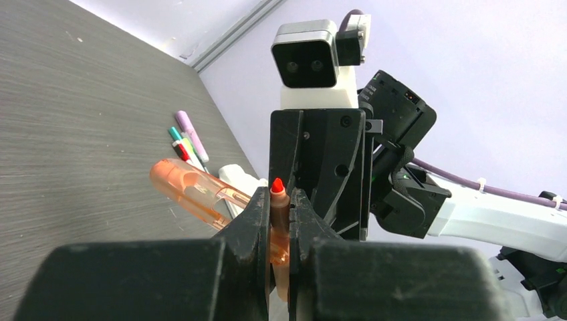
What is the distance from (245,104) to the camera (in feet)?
2.741

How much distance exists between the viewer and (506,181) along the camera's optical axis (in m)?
0.632

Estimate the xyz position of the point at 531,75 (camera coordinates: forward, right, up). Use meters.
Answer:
(0.621, 0.540, 0.188)

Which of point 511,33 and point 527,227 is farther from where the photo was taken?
point 511,33

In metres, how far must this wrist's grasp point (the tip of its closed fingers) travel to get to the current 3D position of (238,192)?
0.022

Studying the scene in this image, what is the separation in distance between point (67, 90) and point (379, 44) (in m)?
0.663

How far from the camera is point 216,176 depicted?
1.934 ft

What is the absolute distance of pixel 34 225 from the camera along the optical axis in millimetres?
254

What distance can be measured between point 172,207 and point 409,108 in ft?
1.118

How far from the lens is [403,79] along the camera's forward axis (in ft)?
2.304

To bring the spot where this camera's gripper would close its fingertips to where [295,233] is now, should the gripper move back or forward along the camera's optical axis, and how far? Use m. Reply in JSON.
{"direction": "back", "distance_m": 0.061}

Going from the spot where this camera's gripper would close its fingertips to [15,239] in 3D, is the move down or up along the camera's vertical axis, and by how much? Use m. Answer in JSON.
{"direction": "down", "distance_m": 0.046}

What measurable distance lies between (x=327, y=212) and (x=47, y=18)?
1.737 feet

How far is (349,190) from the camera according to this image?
0.191m

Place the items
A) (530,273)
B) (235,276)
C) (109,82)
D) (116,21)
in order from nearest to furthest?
(235,276) → (530,273) → (109,82) → (116,21)

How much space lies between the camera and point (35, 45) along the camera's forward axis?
379 mm

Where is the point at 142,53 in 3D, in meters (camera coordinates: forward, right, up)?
(0.624, -0.308, 0.236)

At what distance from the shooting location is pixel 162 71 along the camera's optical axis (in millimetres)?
663

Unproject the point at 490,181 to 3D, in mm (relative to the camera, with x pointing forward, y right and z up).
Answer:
(642, 465, -43)

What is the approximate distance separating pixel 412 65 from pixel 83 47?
0.682 meters

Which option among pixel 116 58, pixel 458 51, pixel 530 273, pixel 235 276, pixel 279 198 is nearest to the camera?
pixel 235 276

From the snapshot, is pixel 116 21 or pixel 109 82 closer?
pixel 109 82

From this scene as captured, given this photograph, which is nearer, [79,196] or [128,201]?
[79,196]

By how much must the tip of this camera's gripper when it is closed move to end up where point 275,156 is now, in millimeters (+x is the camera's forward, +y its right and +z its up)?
(43, -3, 21)

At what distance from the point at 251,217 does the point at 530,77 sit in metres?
0.782

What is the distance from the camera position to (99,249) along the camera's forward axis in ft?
0.111

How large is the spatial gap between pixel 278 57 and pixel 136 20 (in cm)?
60.3
